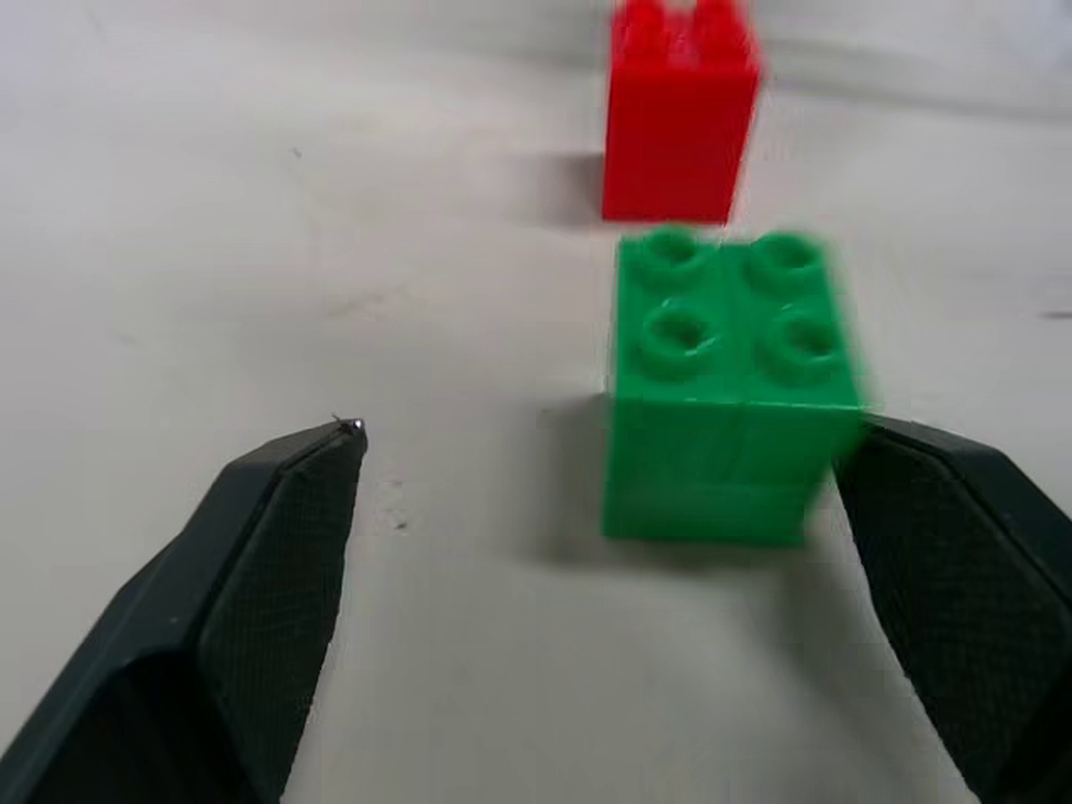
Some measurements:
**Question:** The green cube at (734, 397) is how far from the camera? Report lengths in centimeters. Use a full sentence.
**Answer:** In this image, the depth of the green cube at (734, 397) is roughly 8.2 cm.

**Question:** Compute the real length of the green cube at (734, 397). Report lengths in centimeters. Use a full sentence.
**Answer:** Physically, the green cube at (734, 397) is about 4.5 cm in length.

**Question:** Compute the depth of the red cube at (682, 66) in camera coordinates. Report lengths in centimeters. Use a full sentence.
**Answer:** The red cube at (682, 66) has a depth from the camera of 13.1 cm.

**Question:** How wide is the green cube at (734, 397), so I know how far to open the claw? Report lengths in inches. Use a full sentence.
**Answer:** The breadth of the green cube at (734, 397) is about 1.2 in.

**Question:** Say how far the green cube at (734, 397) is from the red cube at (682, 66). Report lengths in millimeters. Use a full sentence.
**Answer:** The distance of the green cube at (734, 397) from the red cube at (682, 66) is about 83 mm.

